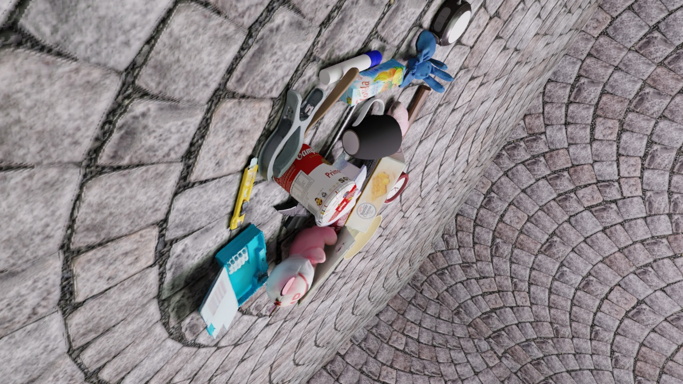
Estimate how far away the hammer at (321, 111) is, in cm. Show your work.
Edges: (351, 67), (289, 221)
True size across the view ≈ 30.4 cm
Size in the image = √((351 - 289)² + (221 - 67)²) = 166 px
Focal length ≈ 490 px
Depth = focal length × true size / size in the image = 490 × 30.4 / 166 = 89.7 cm
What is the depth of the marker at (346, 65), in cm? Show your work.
Edges: (319, 79), (381, 55)
True size across the view ≈ 10.6 cm
Size in the image = √((381 - 319)² + (79 - 55)²) = 66 px
Depth = focal length × true size / size in the image = 490 × 10.6 / 66 = 78.7 cm
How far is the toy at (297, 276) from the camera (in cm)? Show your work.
Edges: (331, 227), (270, 315)
True size across the view ≈ 22.6 cm
Size in the image = √((331 - 270)² + (315 - 227)²) = 107 px
Depth = focal length × true size / size in the image = 490 × 22.6 / 107 = 103.5 cm
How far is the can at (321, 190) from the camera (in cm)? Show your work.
Edges: (292, 162), (351, 210)
True size across the view ≈ 12.8 cm
Size in the image = √((351 - 292)² + (210 - 162)²) = 76 px
Depth = focal length × true size / size in the image = 490 × 12.8 / 76 = 82.5 cm
